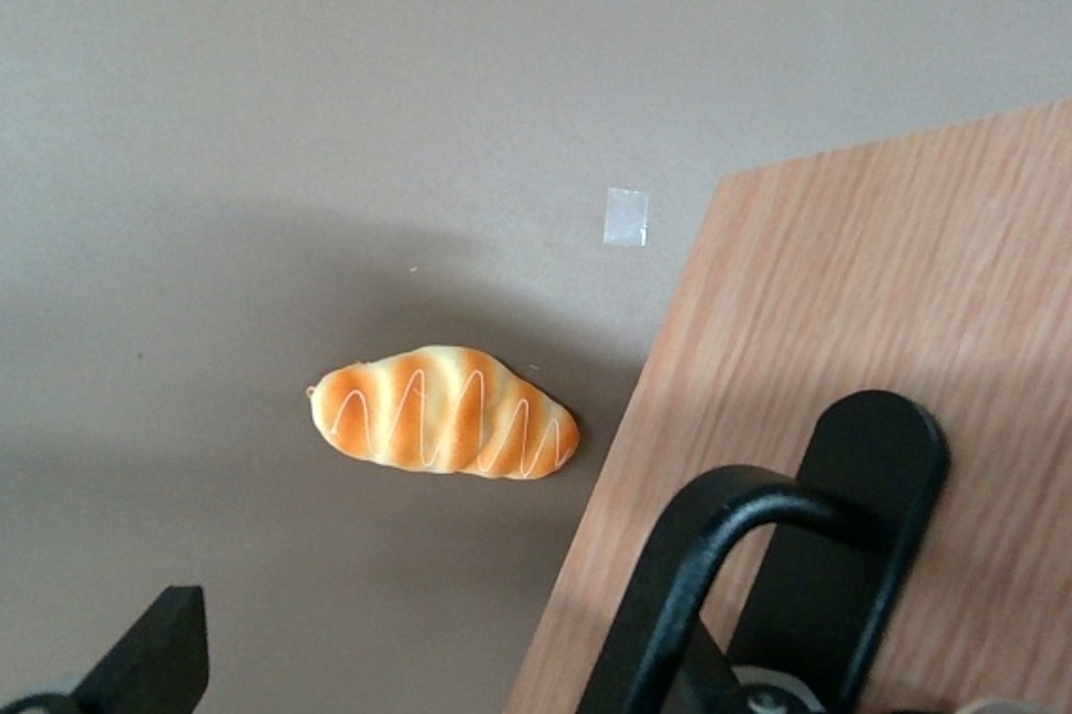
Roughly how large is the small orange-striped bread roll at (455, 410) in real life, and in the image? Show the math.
Actual span ≈ 13.0 cm
Edge pixels: (311, 399), (573, 419)
Span in pixels = √((573 − 311)² + (419 − 399)²) = 263 px
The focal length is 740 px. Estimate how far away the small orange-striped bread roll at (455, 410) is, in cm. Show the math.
Depth = focal length × actual span ÷ span in pixels = 740 × 13.0 ÷ 263 = 36.6 cm
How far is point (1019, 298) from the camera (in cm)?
13.2
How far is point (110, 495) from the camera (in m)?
0.344
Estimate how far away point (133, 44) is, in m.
0.333
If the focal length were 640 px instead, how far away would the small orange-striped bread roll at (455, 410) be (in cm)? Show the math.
Depth = focal length × actual span ÷ span in pixels = 640 × 13.0 ÷ 263 = 31.6 cm
